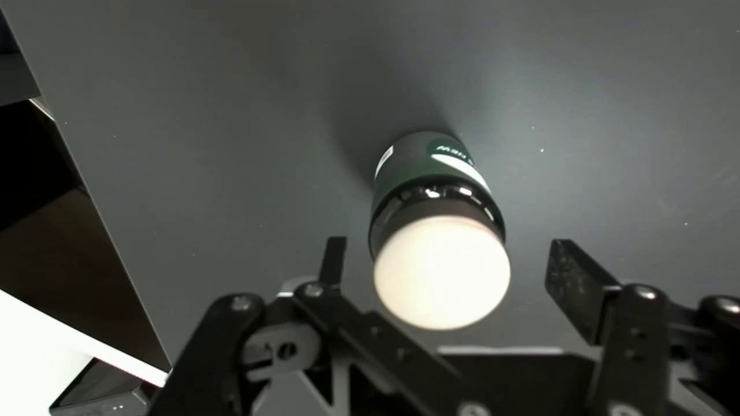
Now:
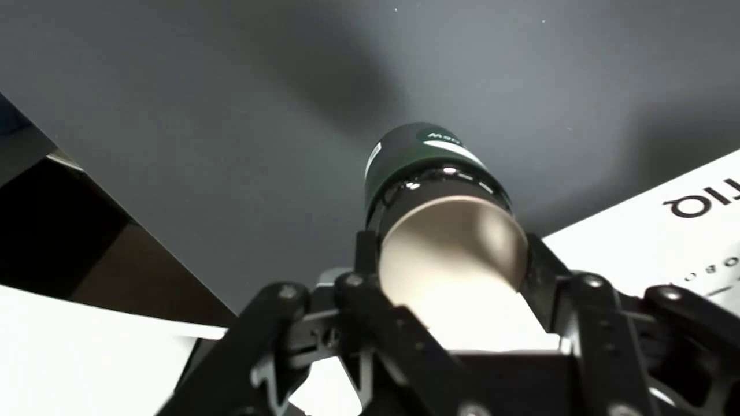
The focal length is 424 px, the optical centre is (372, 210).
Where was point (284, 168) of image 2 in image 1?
hidden
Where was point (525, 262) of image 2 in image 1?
on the gripper
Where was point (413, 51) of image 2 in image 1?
[539, 200]
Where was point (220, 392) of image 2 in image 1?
on the gripper
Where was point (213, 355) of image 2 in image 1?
on the gripper
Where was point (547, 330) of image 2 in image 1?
moved
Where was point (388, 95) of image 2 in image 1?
hidden
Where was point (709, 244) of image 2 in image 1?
out of view
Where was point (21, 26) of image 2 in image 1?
out of view
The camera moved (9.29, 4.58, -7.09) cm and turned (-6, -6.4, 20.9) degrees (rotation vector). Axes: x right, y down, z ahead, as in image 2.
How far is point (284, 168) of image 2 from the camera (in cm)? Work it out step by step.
In image 1: hidden, so can't triangulate
Depth by eye ≈ 38.3 cm
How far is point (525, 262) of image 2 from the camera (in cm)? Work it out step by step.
In image 1: it moves with the camera, so can't triangulate
Depth by eye ≈ 15.4 cm
